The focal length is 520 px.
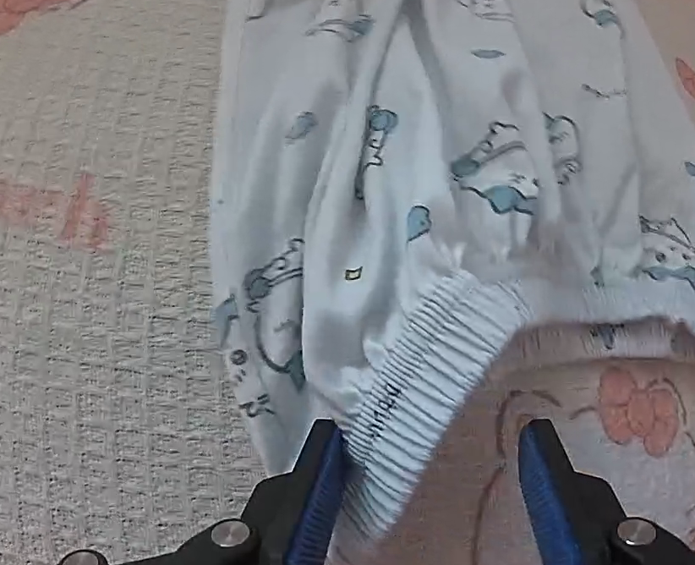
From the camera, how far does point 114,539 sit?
12.7 centimetres

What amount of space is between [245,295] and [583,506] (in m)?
0.095

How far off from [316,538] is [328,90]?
0.122 m

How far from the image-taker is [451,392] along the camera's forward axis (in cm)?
10.8

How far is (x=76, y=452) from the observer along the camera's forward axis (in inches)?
5.24

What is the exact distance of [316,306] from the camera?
124mm

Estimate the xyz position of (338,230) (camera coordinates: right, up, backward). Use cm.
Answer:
(-0.2, 1.3, -13.1)

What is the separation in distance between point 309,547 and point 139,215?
12.2 cm

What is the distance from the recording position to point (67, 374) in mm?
141

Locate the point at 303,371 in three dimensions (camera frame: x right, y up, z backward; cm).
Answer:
(-1.1, -2.2, -12.8)

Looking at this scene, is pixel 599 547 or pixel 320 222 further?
pixel 320 222

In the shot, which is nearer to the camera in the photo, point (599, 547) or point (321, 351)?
point (599, 547)

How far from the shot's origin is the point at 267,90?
15.9 centimetres

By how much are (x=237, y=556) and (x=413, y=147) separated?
0.351 feet

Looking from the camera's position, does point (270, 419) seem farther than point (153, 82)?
No

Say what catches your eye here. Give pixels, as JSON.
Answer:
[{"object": "white trousers", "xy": [440, 119]}, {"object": "pink blanket", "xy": [17, 245]}]

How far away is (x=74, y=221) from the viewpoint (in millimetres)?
157

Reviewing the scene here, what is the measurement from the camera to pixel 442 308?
11.4cm
